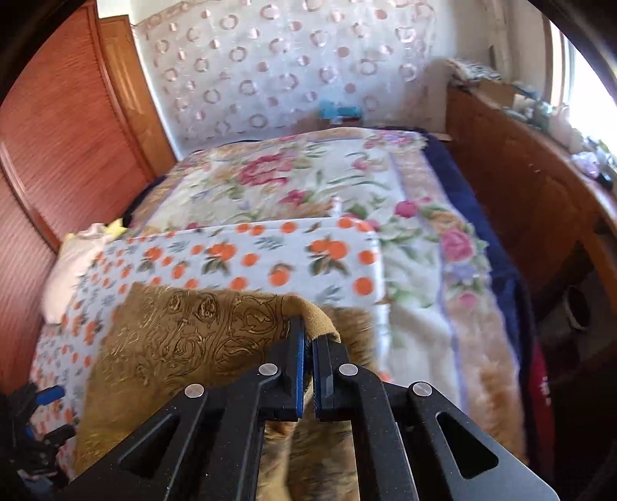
Q: distance between the point at (440, 227) and the point at (476, 128)?
1) 188.6 cm
2) 312.9 cm
3) 113.7 cm
Answer: 3) 113.7 cm
Q: distance between the point at (408, 162) and the point at (304, 236)?
1) 82.3 cm
2) 25.0 cm
3) 45.3 cm
4) 13.7 cm
Answer: 1) 82.3 cm
Q: distance between the point at (466, 265) and the point at (341, 125)?
1) 211.2 cm
2) 139.7 cm
3) 319.2 cm
Answer: 2) 139.7 cm
Estimate depth: the point at (304, 236).
1) 146.6 cm
2) 316.8 cm
3) 31.4 cm
4) 67.8 cm
Answer: 3) 31.4 cm
